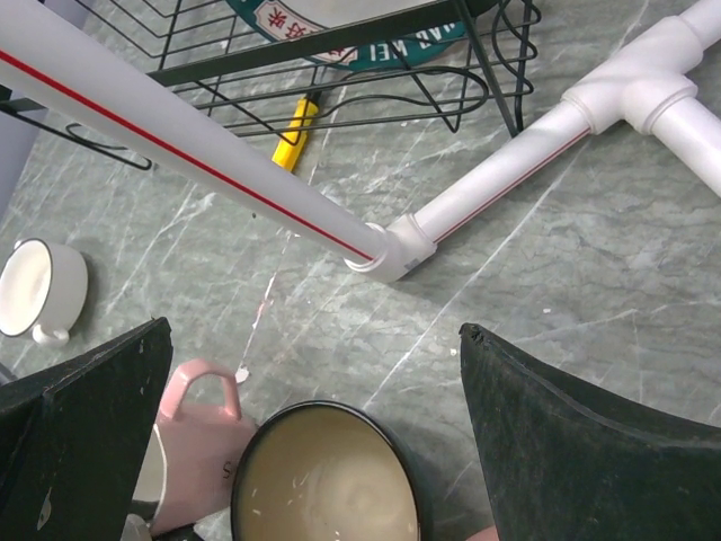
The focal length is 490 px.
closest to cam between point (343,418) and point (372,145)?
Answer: point (343,418)
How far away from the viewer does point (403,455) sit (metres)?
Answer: 0.256
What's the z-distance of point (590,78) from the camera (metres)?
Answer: 0.296
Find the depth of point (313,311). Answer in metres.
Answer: 0.382
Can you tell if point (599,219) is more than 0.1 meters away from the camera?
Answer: yes
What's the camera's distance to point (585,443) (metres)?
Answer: 0.075
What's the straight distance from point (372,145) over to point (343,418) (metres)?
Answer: 0.217
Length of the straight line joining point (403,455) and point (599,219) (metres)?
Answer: 0.183
